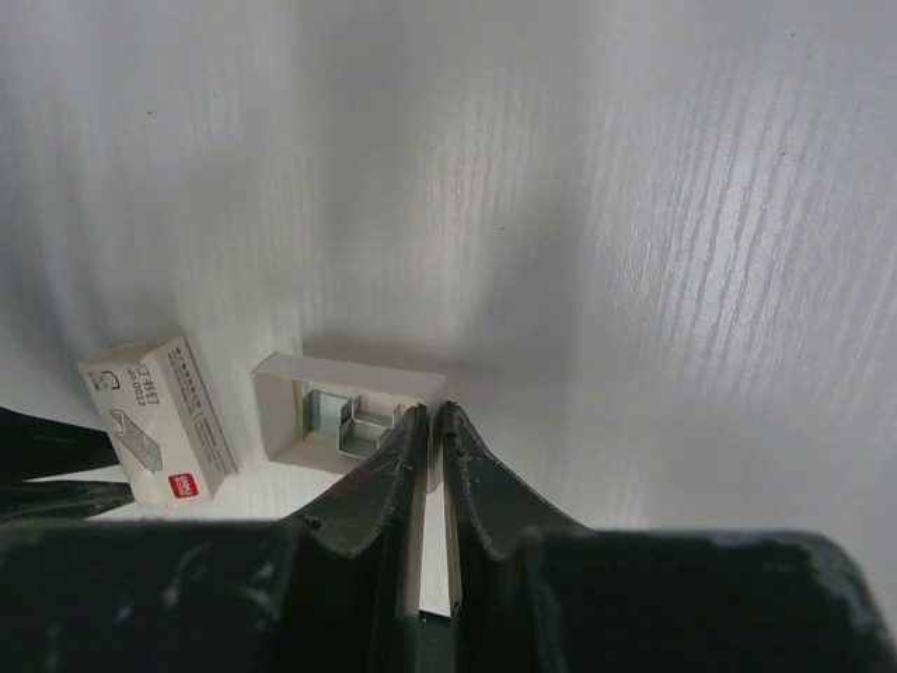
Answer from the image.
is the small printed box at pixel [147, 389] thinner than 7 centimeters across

yes

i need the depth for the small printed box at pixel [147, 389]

17 centimeters

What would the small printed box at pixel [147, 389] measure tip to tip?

5 centimeters

